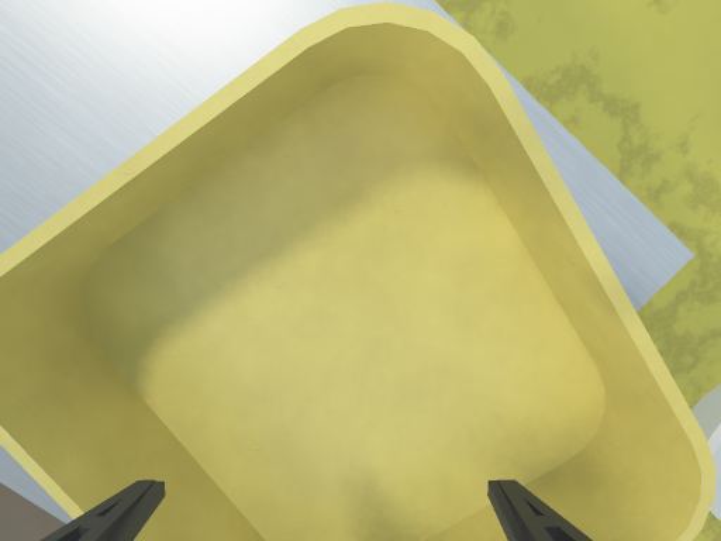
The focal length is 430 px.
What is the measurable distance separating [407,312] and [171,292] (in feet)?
0.398

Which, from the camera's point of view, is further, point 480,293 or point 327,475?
point 327,475

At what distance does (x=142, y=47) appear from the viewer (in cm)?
19.6

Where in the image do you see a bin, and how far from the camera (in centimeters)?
(344,316), 22.1 centimeters

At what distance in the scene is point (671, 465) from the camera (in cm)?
18.4

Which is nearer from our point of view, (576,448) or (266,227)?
(266,227)

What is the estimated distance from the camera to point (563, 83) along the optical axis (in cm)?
20.0

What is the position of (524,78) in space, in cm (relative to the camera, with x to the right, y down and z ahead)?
(7.7, -9.0, 20.0)

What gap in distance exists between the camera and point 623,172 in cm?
20.9

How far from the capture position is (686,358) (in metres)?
0.231

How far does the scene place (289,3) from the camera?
192 mm

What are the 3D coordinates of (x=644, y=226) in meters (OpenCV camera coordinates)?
(0.143, -0.022, 0.215)

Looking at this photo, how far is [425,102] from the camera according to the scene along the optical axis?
19.9cm

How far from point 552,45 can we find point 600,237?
0.311ft

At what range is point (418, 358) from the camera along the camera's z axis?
226 millimetres

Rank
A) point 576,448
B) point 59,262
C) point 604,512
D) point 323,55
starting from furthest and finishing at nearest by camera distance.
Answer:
point 576,448, point 604,512, point 59,262, point 323,55

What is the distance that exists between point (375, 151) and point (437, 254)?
0.059 metres

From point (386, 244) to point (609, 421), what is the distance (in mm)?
153
